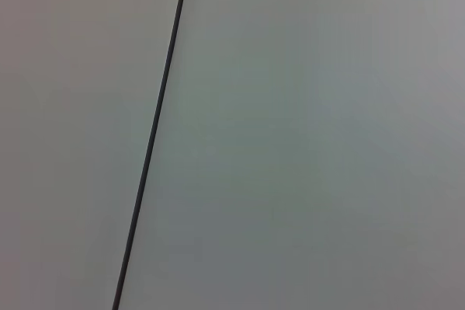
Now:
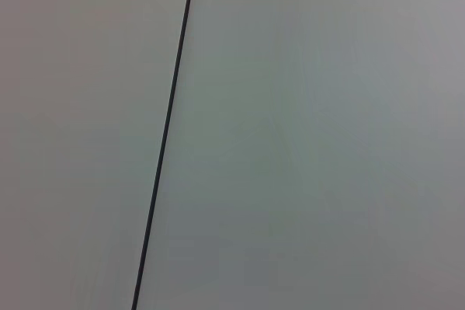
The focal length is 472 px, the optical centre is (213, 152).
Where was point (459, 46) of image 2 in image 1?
out of view
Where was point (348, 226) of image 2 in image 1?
[377, 209]
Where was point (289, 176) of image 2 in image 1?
[307, 148]
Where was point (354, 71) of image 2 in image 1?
[387, 28]
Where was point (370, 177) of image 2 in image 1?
[405, 152]
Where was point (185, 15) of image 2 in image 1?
out of view
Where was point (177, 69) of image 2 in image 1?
[178, 20]
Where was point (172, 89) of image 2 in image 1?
[171, 43]
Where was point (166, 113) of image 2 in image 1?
[163, 70]
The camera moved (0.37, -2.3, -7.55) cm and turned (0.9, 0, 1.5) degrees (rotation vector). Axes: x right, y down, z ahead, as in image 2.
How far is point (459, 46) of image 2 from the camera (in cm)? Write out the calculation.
Match in image 1: out of view, so can't triangulate
Depth by eye ≈ 51.8 cm
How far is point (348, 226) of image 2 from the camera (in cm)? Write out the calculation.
Match in image 1: (377, 209)
Lens distortion: small
Corrected for the turn = (377, 209) rotated by (-0.9, 0, -1.5) degrees = (379, 212)
Shift in x = 379 − 348 = 31 px
Pixels from centre = 379 − 213 = 166 px
Depth = (focal length × move right − pixels from centre × move ahead) ÷ shift = (472 × 0.37 − 166 × (-7.55)) ÷ 31 = (174.64 − (-1253.3)) ÷ 31 = 1427.94 ÷ 31 = 46.1 cm
